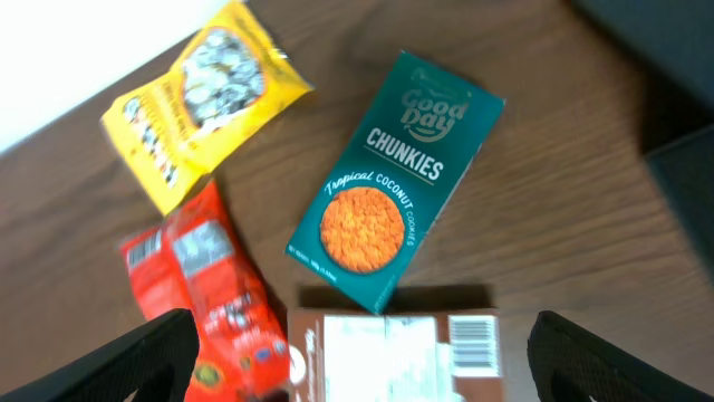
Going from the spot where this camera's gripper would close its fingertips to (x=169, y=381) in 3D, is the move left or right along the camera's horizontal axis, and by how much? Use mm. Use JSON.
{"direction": "left", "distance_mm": 44}

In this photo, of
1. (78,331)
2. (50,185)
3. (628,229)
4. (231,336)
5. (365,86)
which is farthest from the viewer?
(50,185)

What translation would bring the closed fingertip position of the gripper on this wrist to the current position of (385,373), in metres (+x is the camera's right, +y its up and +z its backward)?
(0.018, -0.081, -0.145)

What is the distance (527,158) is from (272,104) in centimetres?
19.8

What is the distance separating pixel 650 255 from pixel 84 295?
465mm

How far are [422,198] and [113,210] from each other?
0.293m

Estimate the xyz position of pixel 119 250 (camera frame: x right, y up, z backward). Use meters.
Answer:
(-0.222, -0.045, -0.332)

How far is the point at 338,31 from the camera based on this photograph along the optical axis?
30.2cm

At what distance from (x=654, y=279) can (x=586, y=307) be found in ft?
0.149

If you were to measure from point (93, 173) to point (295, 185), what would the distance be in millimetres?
212

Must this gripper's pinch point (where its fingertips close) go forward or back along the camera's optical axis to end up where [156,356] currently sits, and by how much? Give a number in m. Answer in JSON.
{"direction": "back", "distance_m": 0.017}

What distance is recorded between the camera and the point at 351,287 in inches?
9.31

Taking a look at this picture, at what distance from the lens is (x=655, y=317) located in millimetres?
232

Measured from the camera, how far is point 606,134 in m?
0.249

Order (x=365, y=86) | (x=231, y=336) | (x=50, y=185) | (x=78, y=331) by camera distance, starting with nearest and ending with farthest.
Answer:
1. (x=231, y=336)
2. (x=365, y=86)
3. (x=78, y=331)
4. (x=50, y=185)

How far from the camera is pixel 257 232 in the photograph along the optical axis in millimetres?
302

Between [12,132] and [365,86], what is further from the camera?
[12,132]

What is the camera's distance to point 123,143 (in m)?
0.322

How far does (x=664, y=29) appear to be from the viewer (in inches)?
7.78

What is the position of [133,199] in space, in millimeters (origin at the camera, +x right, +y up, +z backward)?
(-210, 2, -334)

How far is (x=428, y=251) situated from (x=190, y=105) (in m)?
0.222

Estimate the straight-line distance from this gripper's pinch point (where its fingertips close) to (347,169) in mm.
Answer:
158

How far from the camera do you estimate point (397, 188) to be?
9.22 inches

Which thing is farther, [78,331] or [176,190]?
[78,331]

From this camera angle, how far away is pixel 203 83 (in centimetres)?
29.1

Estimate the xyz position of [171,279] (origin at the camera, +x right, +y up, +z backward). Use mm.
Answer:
(-146, -61, -279)

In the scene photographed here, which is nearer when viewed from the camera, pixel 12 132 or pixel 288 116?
pixel 288 116
